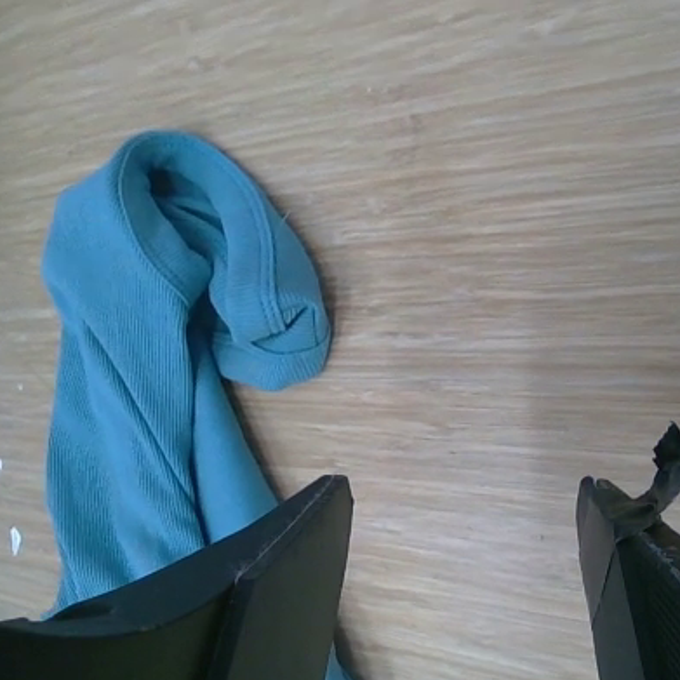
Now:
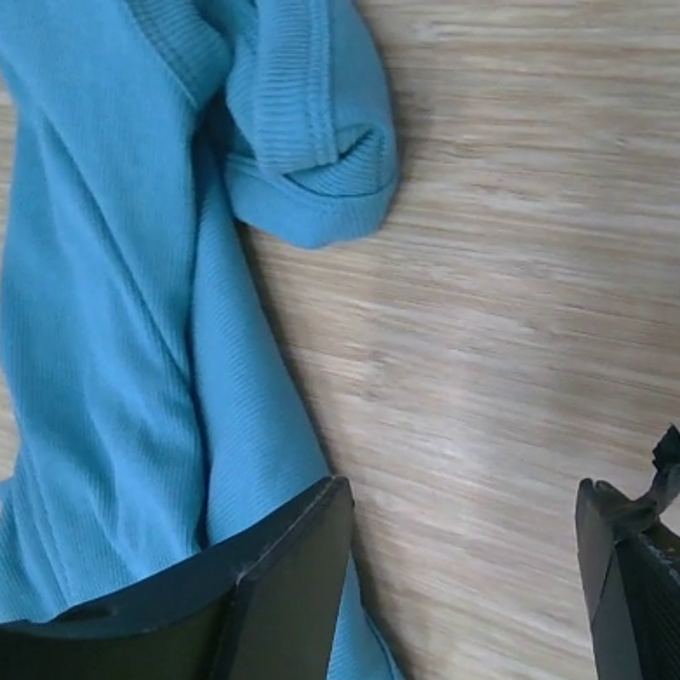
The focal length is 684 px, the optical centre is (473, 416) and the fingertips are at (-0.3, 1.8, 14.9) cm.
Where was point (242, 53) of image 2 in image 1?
[218, 266]
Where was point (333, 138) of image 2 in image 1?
[280, 316]
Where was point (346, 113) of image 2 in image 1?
[287, 298]
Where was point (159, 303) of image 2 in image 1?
[169, 445]
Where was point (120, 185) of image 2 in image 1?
[138, 363]
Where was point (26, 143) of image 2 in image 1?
[68, 342]
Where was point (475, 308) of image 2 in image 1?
[395, 418]
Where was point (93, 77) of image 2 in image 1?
[117, 294]
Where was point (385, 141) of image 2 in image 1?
[316, 312]
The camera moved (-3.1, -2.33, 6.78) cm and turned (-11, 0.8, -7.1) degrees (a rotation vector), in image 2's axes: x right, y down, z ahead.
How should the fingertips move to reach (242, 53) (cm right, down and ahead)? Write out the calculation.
In image 1: (218, 266)
Lens distortion: too large to triangulate
Depth ≈ 18.5 cm
Right of the camera ≈ -6.3 cm
Down from the camera ≈ -10.0 cm
Offset = (right, down, depth) - fingertips = (-6.3, -10.0, 18.5) - (-0.3, 1.8, 14.9) = (-6.0, -11.8, 3.6) cm
Would the fingertips close on that exact spot? no
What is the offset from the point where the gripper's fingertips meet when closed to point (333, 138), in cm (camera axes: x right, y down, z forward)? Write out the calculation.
In image 1: (280, 316)
Lens distortion: small
Corrected for the turn = (280, 316) rotated by (11, -0.8, 7.1) degrees = (282, 150)
Shift in x = 282 - 333 = -51 px
Pixels from centre = 282 - 473 = -191 px
Depth = (focal length × move right - pixels from centre × move ahead) / shift = (684 × (-3.1) - (-191) × 6.78) / (-51) = (-2120.4 - (-1294.98)) / (-51) = -825.42 / (-51) = 16.2 cm
Right of the camera = (x - centre x) × depth / focal length = (333 - 473) × 16.2 / 684 = -3.3 cm
Down from the camera = (y - centre y) × depth / focal length = (138 - 416) × 16.2 / 684 = -6.6 cm
Offset = (right, down, depth) - fingertips = (-3.3, -6.6, 16.2) - (-0.3, 1.8, 14.9) = (-3.0, -8.4, 1.3) cm
Would the fingertips close on that exact spot? no
